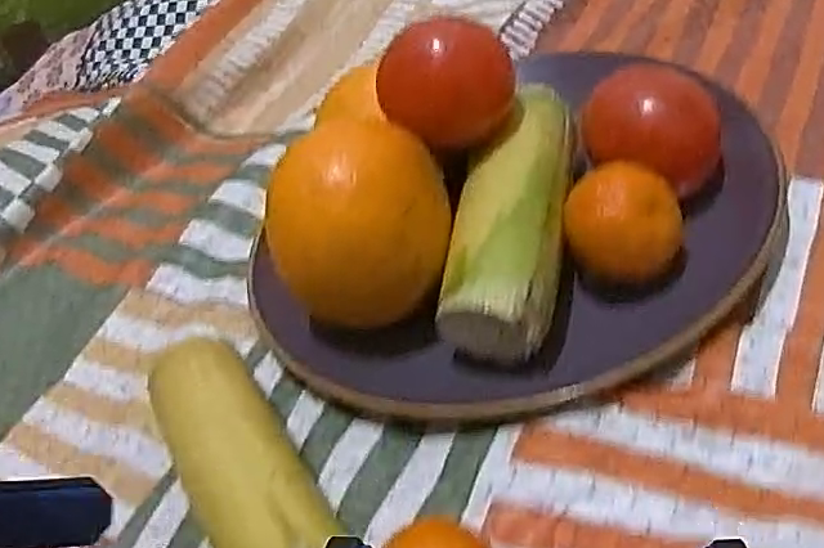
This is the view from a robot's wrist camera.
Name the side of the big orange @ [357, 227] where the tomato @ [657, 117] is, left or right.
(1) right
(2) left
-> (1) right
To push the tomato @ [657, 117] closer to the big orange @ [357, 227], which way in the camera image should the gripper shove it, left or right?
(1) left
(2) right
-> (1) left
